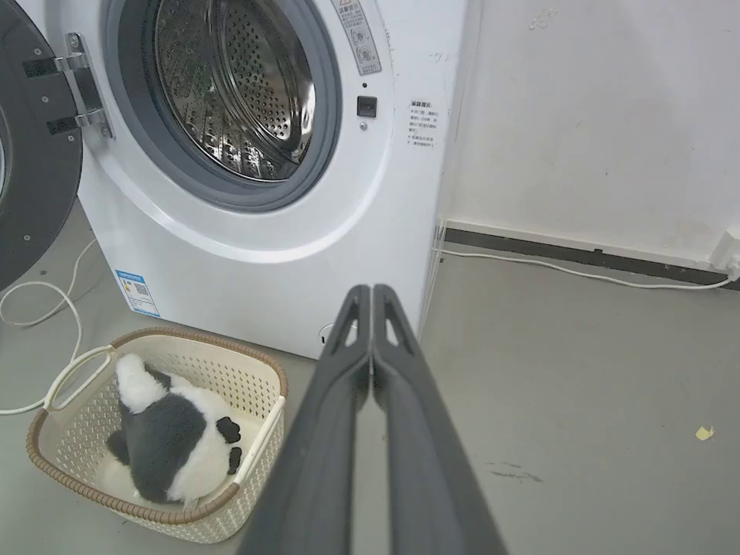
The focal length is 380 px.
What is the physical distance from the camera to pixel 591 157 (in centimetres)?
87.4

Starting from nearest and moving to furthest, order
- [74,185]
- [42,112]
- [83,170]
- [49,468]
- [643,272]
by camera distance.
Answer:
[49,468]
[42,112]
[74,185]
[83,170]
[643,272]

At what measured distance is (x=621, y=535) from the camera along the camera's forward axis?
52.1 cm

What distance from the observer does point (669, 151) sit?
2.697 ft

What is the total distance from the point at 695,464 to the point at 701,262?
1.823 ft

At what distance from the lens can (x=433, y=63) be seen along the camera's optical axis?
37.2 centimetres

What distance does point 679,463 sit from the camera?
1.972 ft

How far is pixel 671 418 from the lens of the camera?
66.6 centimetres

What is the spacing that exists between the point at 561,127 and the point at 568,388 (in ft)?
1.86

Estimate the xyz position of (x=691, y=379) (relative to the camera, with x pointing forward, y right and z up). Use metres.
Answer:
(0.734, 0.627, -0.198)

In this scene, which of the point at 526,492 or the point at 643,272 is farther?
the point at 643,272

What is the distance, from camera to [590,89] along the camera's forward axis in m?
0.80

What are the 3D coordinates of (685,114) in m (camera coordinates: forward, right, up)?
(0.775, 0.656, 0.339)

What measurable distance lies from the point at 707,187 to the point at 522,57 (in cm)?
51.2

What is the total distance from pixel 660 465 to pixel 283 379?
2.000 ft

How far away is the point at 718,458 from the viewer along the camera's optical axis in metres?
0.61

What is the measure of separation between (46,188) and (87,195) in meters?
0.12

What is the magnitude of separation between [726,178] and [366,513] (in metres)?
1.00

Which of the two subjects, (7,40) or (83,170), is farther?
(83,170)

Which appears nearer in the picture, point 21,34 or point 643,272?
point 21,34

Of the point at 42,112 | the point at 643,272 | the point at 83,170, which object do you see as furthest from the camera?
the point at 643,272

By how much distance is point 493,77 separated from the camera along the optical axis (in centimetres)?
83.6

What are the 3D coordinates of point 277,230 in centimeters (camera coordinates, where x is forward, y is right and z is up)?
(57.4, -14.1, 7.2)
